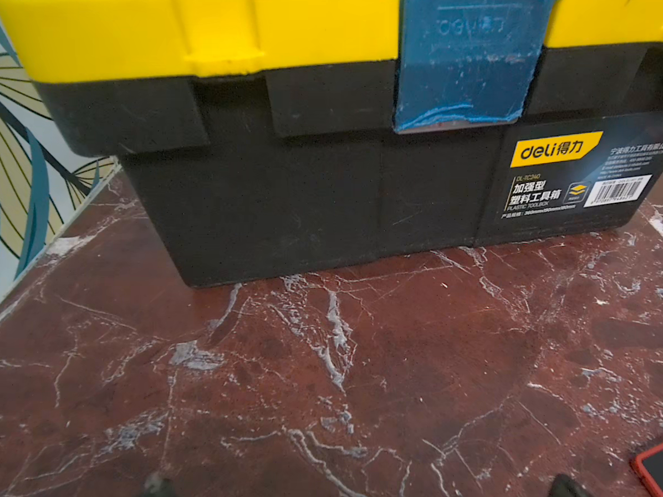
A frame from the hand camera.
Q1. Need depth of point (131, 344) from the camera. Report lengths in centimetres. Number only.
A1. 22.7

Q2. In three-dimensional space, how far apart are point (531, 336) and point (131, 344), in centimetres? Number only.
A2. 23.8

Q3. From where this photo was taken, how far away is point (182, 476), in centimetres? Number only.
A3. 17.2

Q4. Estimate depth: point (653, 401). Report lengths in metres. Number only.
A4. 0.179

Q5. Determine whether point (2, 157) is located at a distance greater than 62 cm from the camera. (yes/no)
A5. No.

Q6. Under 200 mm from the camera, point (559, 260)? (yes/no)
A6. No.

